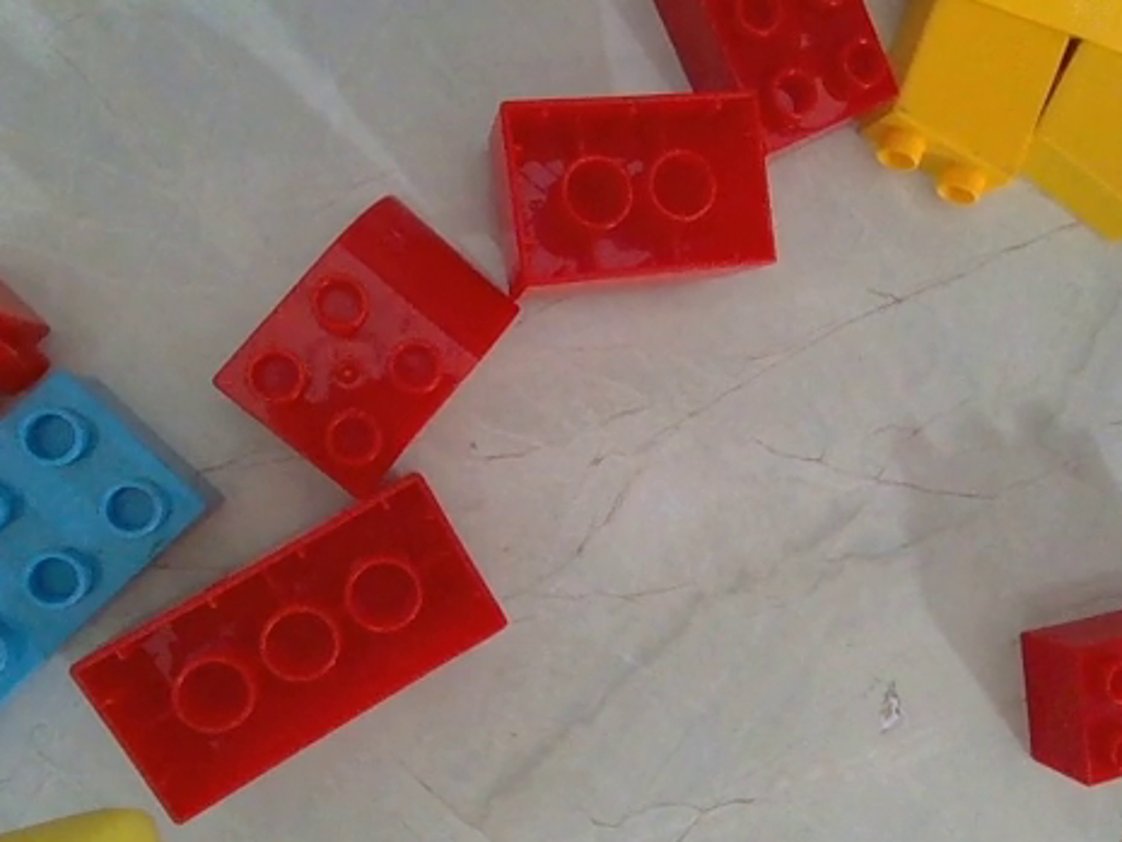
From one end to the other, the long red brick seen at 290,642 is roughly 64 mm.
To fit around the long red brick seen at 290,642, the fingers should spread 31 mm.
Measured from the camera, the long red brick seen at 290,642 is 160 mm away.
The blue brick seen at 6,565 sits 150 mm from the camera.
